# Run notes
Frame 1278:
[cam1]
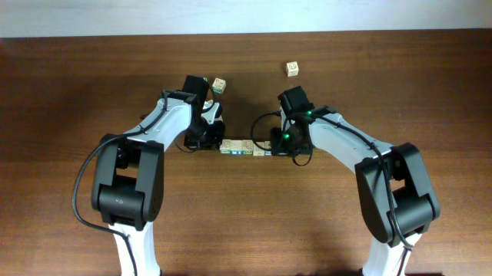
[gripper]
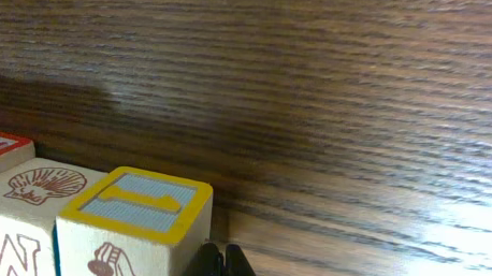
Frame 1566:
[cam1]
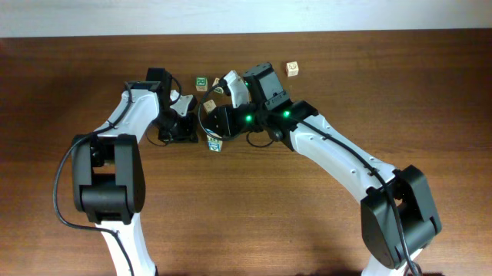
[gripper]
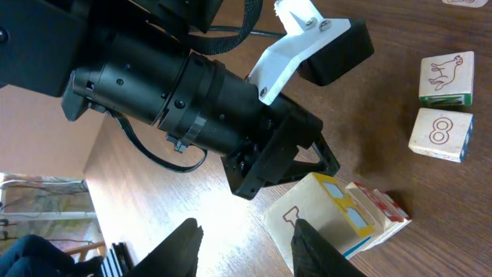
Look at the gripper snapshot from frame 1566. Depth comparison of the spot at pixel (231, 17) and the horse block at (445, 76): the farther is the spot at pixel (231, 17).
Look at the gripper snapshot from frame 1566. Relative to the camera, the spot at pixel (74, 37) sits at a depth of eleven centimetres.
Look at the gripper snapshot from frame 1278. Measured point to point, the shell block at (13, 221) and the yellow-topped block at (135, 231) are three centimetres apart.
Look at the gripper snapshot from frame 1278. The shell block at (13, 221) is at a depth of eight centimetres.
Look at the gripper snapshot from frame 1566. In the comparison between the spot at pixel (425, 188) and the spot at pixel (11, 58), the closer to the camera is the spot at pixel (11, 58).
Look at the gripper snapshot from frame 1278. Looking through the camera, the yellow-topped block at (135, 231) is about seven centimetres away.
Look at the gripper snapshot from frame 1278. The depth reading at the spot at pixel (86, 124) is ten centimetres.
